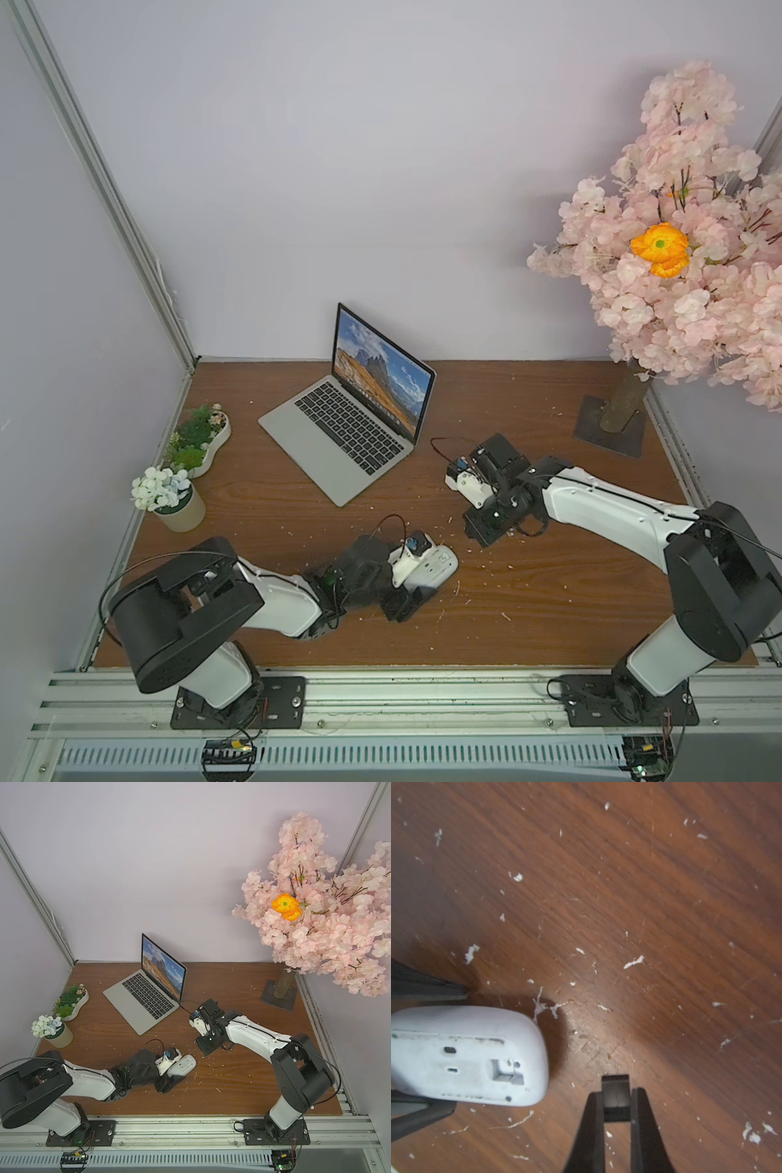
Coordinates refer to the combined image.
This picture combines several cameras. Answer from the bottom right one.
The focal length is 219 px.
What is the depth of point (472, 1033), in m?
0.121
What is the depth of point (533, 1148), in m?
0.158
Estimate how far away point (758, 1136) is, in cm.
12.7
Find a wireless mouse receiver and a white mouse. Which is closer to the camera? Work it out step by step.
Wireless mouse receiver: pixel (614, 1087), depth ≈ 8.6 cm
White mouse: pixel (459, 1056), depth ≈ 12.6 cm
Depths: 8.6 < 12.6
Closer: wireless mouse receiver
